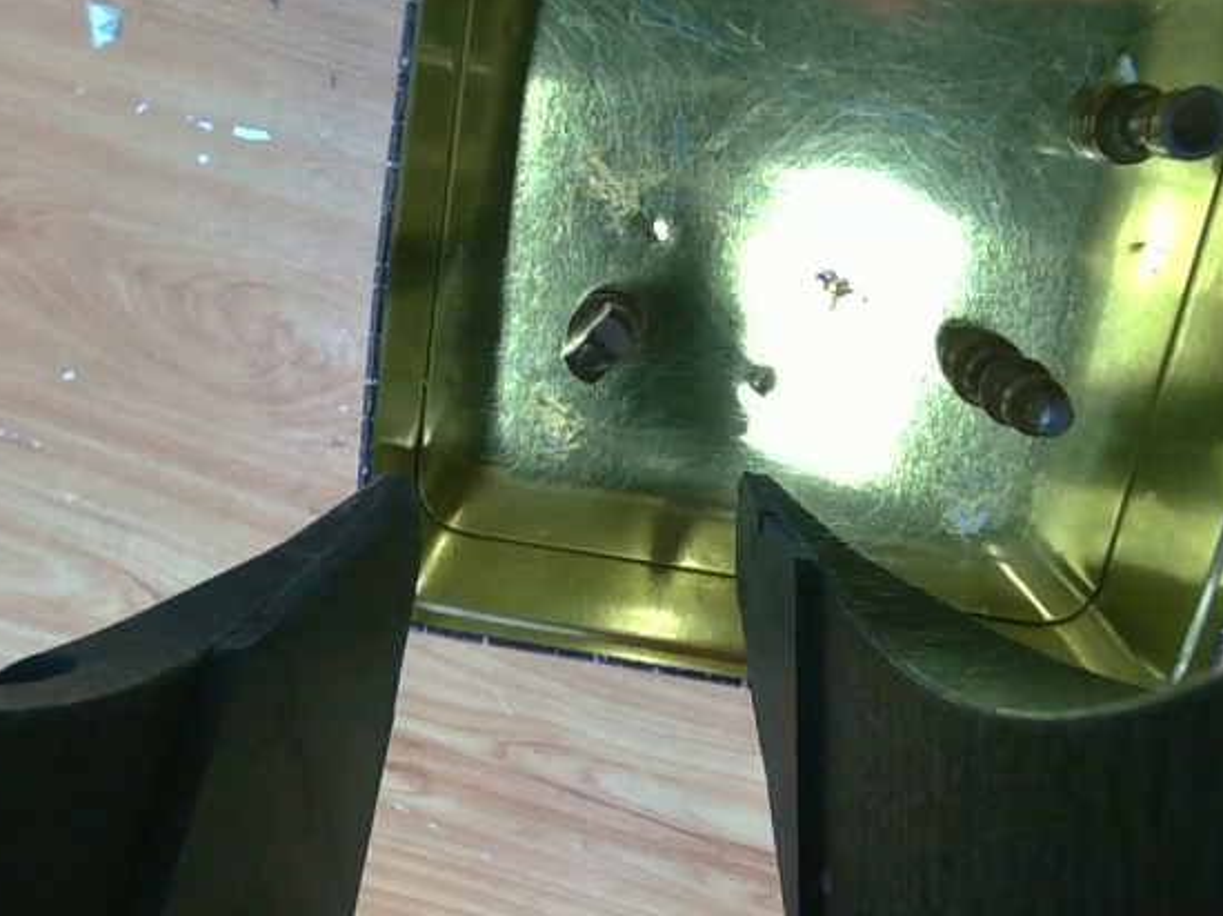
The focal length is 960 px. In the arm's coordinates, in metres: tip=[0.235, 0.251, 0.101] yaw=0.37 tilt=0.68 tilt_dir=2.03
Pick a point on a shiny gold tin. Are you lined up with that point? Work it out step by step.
Shiny gold tin: pixel (763, 54)
Going straight down, the gripper lands at: (613, 393)
Error right in the picture ≈ 0.033 m
Error up in the picture ≈ 0.077 m
Picture right, in the arm's axes = (cos(yaw), sin(yaw)) = (cos(0.37), sin(0.37)) = (0.932, 0.362)
Picture up, in the arm's axes = (-sin(yaw), cos(yaw)) = (-0.362, 0.932)
Move = error right · picture right + error up · picture up = 0.033 · (0.932, 0.362) + 0.077 · (-0.362, 0.932) = (0.003, 0.084) m
Target = tip + move = (0.235, 0.251) + (0.003, 0.084) = (0.238, 0.335) m
Distance to move = √(0.003² + 0.084²) = 0.084 m
Lined up (within 0.02 m)? 0.084 ≥ 0.02, so no
